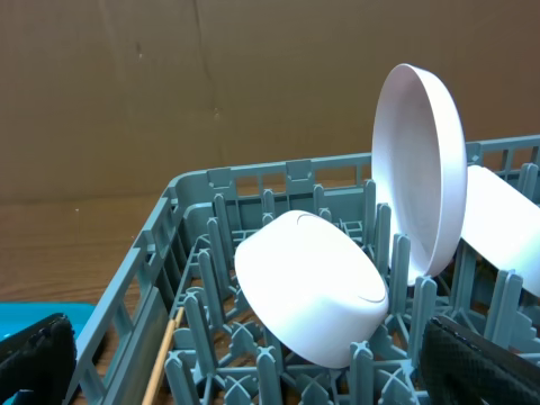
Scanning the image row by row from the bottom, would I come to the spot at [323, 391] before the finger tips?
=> Yes.
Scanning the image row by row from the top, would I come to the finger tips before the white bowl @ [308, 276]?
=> No.
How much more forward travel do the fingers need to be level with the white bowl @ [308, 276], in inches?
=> 4.6 inches.
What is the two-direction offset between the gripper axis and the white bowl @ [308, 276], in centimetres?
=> Right: 3.8 centimetres, down: 6.6 centimetres.
